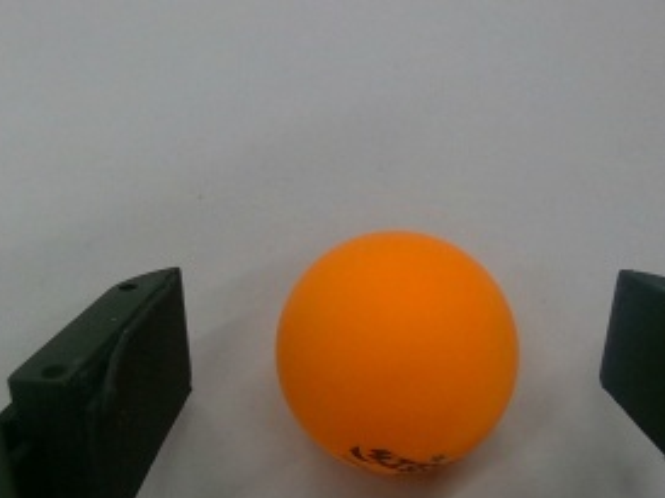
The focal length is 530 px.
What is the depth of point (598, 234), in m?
0.134
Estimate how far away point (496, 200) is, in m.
0.137
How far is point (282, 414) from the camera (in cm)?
10.5
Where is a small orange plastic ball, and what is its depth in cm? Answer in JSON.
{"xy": [399, 351], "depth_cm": 7.6}
